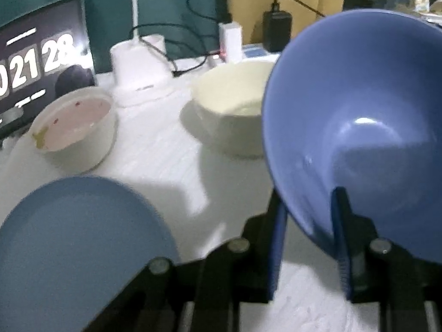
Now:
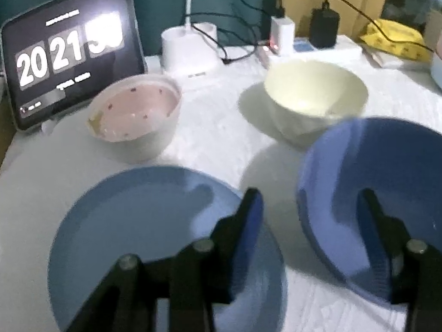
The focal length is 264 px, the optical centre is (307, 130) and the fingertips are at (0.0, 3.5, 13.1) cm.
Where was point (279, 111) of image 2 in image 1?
[207, 116]
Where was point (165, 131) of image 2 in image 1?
[93, 141]
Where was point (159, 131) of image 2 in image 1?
[85, 141]
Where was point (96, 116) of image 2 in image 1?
[41, 130]
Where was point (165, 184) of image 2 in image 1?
[86, 194]
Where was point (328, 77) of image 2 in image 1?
[263, 77]
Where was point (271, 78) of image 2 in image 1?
[202, 83]
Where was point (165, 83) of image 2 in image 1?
[105, 95]
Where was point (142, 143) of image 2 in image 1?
[72, 154]
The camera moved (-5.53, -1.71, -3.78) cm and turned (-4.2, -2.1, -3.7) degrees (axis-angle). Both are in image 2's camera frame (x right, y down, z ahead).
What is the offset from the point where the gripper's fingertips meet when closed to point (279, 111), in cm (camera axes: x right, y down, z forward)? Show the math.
Same point in image 1: (207, 116)
Lens distortion: too large to triangulate
Depth ≈ 26.2 cm
Right of the camera = (x - centre x) * depth / focal length = (279 - 307) * 26.2 / 264 = -2.8 cm
Down from the camera = (y - centre y) * depth / focal length = (111 - 130) * 26.2 / 264 = -1.9 cm
From the fingertips = (right, down, depth) - fingertips = (-2.8, -1.9, 26.2) - (0.0, 3.5, 13.1) = (-2.8, -5.4, 13.1) cm
Between the fingers? no
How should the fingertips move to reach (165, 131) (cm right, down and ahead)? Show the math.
Same point in image 1: (93, 141)
Lens distortion: too large to triangulate
Depth ≈ 24.0 cm
Right of the camera ≈ -14.3 cm
Down from the camera ≈ 0.1 cm
From the fingertips = (right, down, depth) - fingertips = (-14.3, 0.1, 24.0) - (0.0, 3.5, 13.1) = (-14.3, -3.4, 10.9) cm
Between the fingers? no
